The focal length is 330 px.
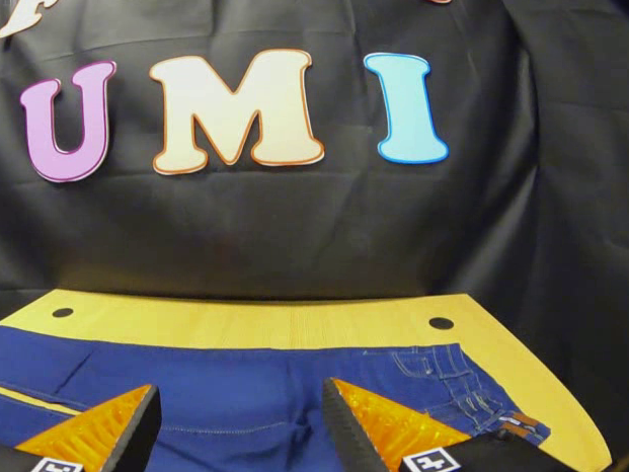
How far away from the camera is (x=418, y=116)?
28.82 inches

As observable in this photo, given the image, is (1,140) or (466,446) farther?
(1,140)

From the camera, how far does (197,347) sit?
53.1cm

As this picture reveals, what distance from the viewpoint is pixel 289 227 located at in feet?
2.427

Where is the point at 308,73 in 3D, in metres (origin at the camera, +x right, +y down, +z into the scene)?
(0.007, -0.431, 0.681)

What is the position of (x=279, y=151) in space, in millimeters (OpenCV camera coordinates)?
(-72, -213, 701)

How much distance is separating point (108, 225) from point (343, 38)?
790mm

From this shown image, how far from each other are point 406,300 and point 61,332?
2.677 feet

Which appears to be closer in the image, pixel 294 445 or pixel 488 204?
pixel 294 445

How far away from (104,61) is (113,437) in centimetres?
90.0

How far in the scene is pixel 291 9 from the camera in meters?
0.644

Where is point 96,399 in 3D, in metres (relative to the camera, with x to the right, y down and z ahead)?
(-0.304, 0.278, 0.341)

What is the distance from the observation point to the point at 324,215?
29.37 inches

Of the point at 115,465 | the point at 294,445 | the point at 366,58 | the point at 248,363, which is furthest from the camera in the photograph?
the point at 366,58

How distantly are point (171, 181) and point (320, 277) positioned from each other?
43.1 centimetres

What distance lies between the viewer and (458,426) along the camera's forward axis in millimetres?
343

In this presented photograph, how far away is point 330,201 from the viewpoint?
742mm

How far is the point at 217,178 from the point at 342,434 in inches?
26.11

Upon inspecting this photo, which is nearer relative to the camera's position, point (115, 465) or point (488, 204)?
point (115, 465)

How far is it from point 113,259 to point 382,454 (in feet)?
2.600

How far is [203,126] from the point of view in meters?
0.662

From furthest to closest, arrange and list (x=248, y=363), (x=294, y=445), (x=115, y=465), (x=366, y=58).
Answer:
(x=366, y=58), (x=248, y=363), (x=294, y=445), (x=115, y=465)

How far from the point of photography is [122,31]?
0.581m
